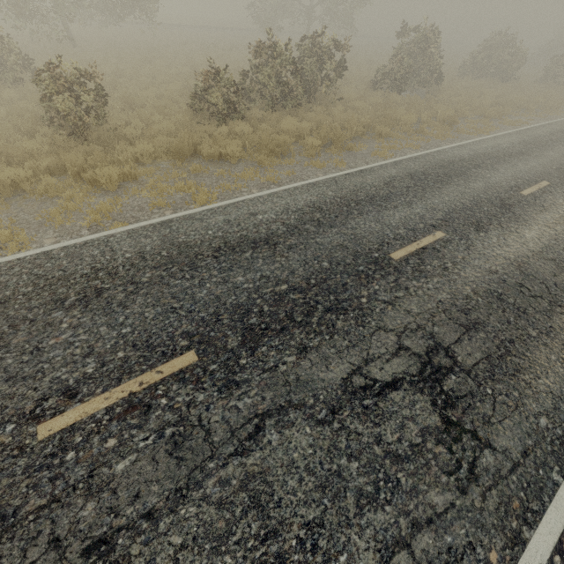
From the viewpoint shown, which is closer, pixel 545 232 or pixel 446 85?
pixel 545 232

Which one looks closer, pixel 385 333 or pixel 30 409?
pixel 30 409

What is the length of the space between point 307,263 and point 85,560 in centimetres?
453

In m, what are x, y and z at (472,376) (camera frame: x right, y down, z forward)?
(2.65, 1.32, 3.92)

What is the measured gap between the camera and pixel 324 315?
444 centimetres

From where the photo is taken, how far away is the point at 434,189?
8047 mm

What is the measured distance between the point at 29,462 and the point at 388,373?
413cm

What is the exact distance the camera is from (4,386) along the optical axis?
332 cm

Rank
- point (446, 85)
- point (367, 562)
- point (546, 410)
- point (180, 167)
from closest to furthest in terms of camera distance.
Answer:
point (367, 562) < point (546, 410) < point (180, 167) < point (446, 85)

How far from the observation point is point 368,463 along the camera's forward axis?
3.07m

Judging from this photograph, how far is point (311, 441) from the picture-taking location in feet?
10.4

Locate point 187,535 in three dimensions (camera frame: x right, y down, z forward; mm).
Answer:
(-853, 2281, 2539)

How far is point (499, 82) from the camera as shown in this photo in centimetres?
2388

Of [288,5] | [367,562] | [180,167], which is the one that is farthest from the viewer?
[288,5]

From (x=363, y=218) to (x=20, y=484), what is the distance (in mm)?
6798

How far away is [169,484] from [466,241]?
6.84 meters

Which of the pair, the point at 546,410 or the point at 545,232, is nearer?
the point at 546,410

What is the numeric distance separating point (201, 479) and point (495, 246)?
700 cm

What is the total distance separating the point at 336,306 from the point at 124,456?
3328mm

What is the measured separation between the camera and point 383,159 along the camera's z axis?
10.1 m

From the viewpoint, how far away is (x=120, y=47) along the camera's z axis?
22.9 m

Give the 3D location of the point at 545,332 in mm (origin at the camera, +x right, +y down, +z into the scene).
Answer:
(4303, 826, 4598)

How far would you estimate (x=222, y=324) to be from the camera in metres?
4.16
